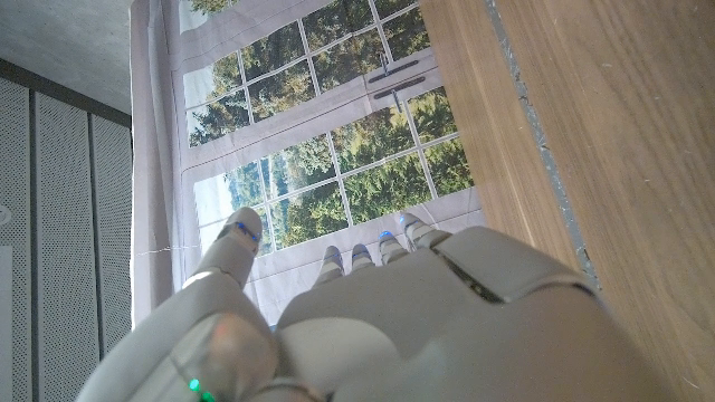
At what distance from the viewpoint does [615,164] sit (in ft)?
0.652

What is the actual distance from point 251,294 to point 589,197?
620 mm

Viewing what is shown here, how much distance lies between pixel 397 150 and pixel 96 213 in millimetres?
1393

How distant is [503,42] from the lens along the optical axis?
30.6 centimetres

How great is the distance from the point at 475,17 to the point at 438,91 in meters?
0.223

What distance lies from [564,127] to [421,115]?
36.7 cm

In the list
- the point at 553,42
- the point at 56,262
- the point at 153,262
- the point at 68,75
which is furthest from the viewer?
the point at 68,75

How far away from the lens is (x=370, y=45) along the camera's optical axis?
639mm

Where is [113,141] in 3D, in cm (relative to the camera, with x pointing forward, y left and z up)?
(128.1, 122.1, 30.9)

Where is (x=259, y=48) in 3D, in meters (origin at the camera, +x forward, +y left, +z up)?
(0.718, 0.265, 0.418)

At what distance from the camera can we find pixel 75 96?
117.1 cm

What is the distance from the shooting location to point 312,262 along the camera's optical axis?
0.582 meters

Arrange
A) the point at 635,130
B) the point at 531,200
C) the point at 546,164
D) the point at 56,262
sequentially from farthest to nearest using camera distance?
the point at 56,262
the point at 531,200
the point at 546,164
the point at 635,130

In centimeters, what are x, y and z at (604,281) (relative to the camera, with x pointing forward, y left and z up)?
(23.9, -24.1, -6.6)

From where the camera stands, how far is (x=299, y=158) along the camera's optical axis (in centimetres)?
63.4

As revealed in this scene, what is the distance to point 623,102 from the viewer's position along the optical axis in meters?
0.179

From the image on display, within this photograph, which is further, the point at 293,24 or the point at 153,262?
the point at 293,24

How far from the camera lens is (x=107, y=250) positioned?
44.99 inches

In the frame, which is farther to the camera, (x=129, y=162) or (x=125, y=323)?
(x=129, y=162)

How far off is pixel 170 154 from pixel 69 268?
791 mm

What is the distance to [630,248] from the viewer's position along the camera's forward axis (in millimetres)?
203

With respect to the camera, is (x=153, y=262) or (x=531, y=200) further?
(x=153, y=262)

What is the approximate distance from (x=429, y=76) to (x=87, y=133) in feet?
5.124
